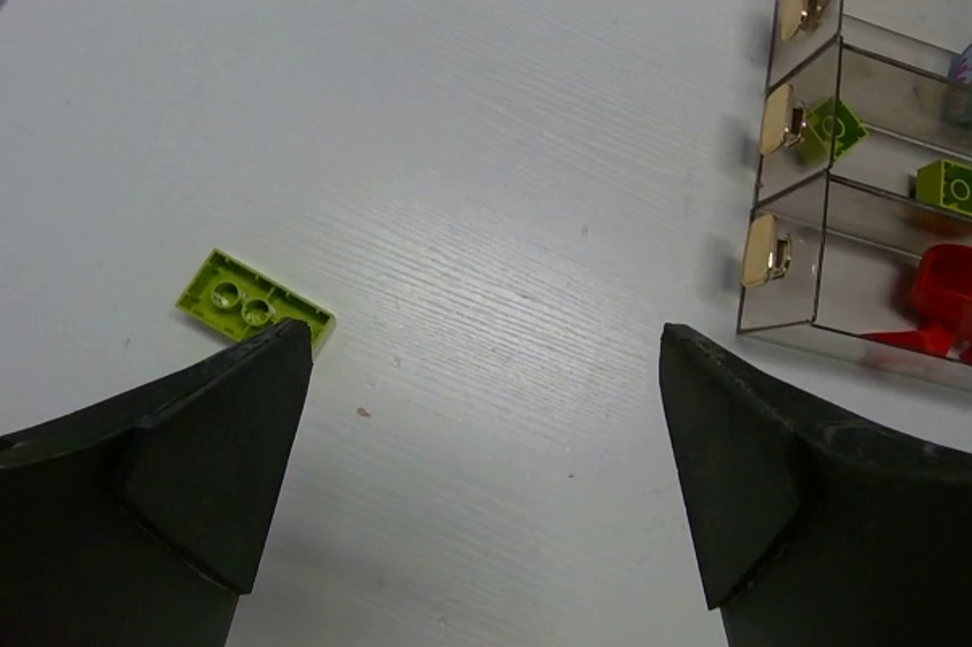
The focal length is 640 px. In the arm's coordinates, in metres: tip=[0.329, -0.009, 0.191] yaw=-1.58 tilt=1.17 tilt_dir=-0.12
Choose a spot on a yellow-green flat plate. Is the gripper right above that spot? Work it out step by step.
Yellow-green flat plate: pixel (254, 300)
Going straight down, the gripper lands at: (410, 391)
Offset right in the image ~ -0.075 m
Offset up in the image ~ 0.038 m
Image right, in the arm's axes = (cos(yaw), sin(yaw)) = (cos(-1.58), sin(-1.58)) = (-0.009, -1.000)
Image up, in the arm's axes = (-sin(yaw), cos(yaw)) = (1.000, -0.009)
Move = offset right * image right + offset up * image up = -0.075 * (-0.009, -1.000) + 0.038 * (1.000, -0.009) = (0.039, 0.075) m
Target = tip + move = (0.329, -0.009) + (0.039, 0.075) = (0.368, 0.066) m
Length of the move = sqrt(0.039**2 + 0.075**2) = 0.085 m
Lined up (within 0.02 m)? 0.085 >= 0.02, so no
